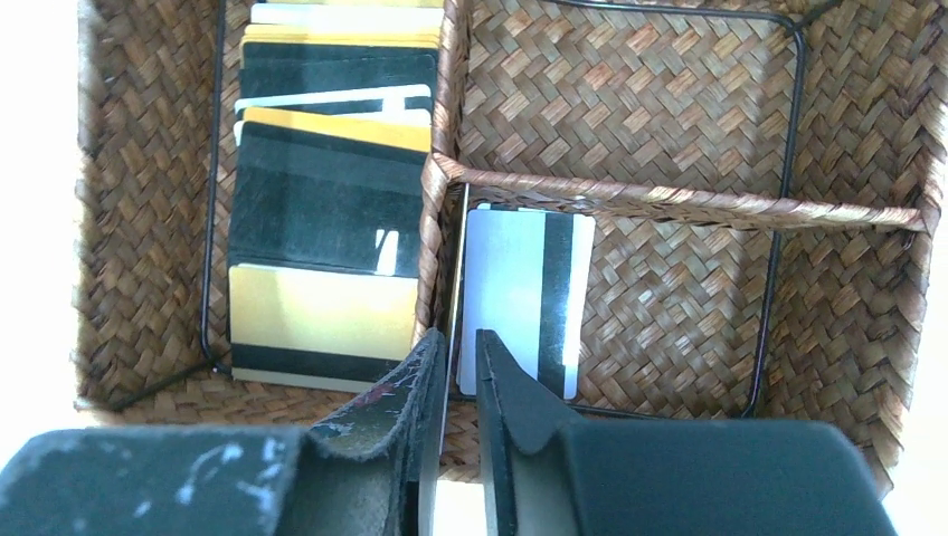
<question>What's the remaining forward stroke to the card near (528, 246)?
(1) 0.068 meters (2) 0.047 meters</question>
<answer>1</answer>
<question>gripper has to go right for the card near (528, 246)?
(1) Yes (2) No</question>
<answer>1</answer>
